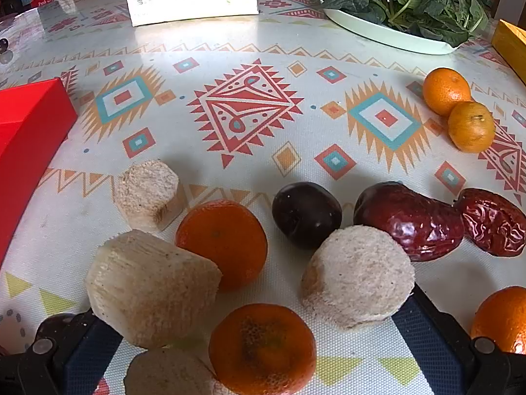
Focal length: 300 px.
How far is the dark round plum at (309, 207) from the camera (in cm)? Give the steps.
Actual size: about 2.4 cm
Endpoints: (283, 234), (327, 190)
Size in the image = sqrt((327 - 283)^2 + (234 - 190)^2) = 62 px
Depth = focal length * actual size / size in the image = 300 * 2.4 / 62 = 11.6 cm
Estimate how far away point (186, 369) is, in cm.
7.2
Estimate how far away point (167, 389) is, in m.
0.067
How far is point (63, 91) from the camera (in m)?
0.159
